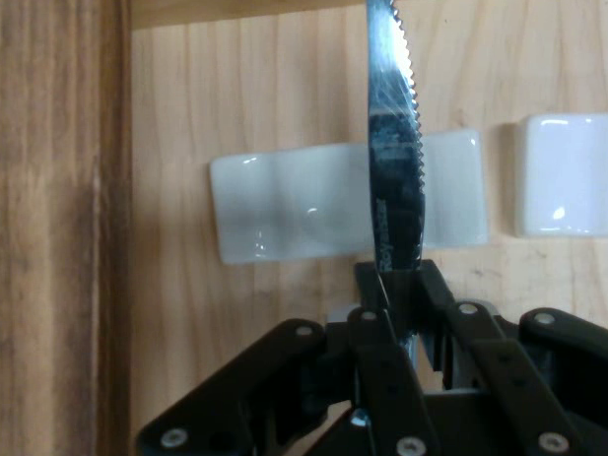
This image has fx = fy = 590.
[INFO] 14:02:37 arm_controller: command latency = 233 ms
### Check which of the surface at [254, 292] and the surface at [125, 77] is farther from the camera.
surface at [254, 292]

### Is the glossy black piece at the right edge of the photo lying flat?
The glossy piece at the right edge is white, not black, and it appears to be lying flat.

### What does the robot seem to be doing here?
It seems to be picking up or placing a knife held in its gripper.

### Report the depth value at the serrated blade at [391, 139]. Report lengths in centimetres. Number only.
17.1

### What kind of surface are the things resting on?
They are on a light-coloured wooden surface with a darker wooden edge on the left.

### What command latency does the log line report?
The log line reports a command latency of 233 ms.

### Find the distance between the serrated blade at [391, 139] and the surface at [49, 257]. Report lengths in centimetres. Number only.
9.6

